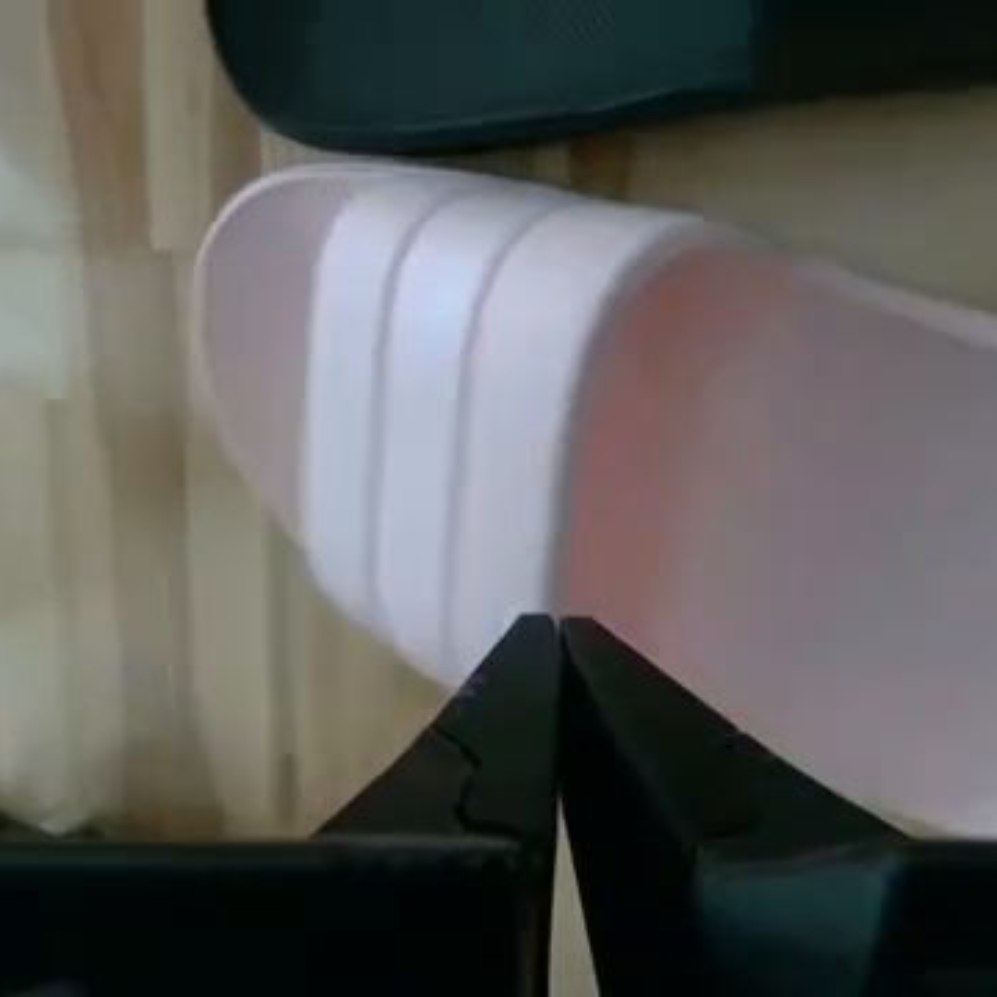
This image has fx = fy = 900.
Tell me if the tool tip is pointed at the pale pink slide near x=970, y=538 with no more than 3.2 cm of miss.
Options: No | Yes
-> No
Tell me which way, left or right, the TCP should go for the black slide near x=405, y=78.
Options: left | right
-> left
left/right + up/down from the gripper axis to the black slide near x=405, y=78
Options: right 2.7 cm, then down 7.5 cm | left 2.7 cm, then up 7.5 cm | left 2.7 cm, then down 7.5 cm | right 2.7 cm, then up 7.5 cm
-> left 2.7 cm, then up 7.5 cm
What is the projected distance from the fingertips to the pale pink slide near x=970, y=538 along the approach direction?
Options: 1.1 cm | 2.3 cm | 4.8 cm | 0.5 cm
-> 4.8 cm
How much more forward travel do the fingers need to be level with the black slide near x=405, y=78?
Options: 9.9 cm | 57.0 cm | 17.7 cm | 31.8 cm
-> 9.9 cm
